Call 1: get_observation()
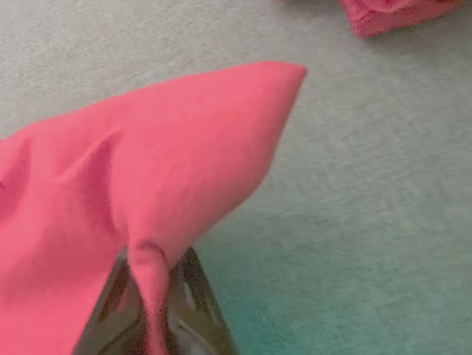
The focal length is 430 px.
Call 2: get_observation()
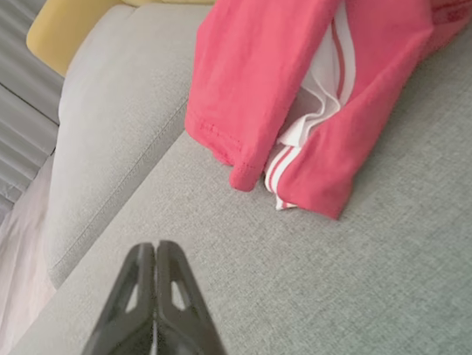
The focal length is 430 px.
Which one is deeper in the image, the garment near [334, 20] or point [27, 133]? Point [27, 133].
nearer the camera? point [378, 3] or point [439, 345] Point [439, 345].
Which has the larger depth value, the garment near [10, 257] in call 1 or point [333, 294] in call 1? Point [333, 294] in call 1.
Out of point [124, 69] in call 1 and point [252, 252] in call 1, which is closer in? Point [252, 252] in call 1.
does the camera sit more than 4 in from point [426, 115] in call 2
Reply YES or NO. YES.
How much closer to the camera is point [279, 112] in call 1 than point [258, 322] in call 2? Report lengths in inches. 4.1 in.
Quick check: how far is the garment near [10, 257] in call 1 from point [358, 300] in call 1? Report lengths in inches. 4.5 in.
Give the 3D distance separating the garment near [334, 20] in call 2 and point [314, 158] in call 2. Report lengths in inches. 2.7 in.
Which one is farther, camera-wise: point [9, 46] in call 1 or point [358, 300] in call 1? Point [9, 46] in call 1.
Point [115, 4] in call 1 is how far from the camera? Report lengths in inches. 10.7 in.
